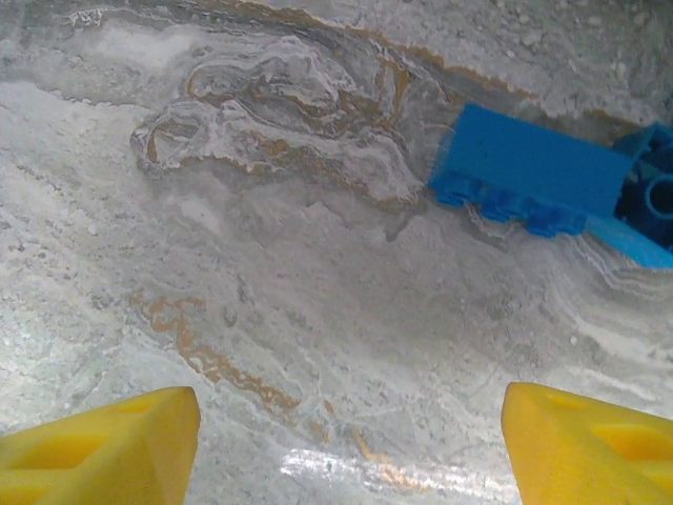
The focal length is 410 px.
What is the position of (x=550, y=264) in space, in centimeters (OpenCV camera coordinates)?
(7.3, 0.4, 14.4)

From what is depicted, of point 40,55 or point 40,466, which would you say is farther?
point 40,55

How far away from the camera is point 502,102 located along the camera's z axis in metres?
0.145

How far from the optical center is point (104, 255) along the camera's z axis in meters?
0.149

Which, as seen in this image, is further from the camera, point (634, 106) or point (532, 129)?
point (634, 106)

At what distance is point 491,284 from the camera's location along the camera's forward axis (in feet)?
0.473

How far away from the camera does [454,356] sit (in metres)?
0.144

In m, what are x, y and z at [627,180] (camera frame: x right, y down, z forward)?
(0.087, -0.022, 0.125)

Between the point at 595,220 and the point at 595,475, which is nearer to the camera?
the point at 595,475

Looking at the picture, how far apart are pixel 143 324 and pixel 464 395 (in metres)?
0.117

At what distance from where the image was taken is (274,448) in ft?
0.479

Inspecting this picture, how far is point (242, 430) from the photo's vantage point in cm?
14.6

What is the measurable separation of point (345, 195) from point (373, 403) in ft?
0.243

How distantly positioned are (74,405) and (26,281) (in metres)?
0.049

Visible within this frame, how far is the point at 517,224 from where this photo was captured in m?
0.144

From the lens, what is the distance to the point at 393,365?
14.5 centimetres

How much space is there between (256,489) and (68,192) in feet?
0.418

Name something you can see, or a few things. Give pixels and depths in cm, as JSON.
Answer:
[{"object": "blue brick", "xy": [526, 174], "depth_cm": 11.3}]
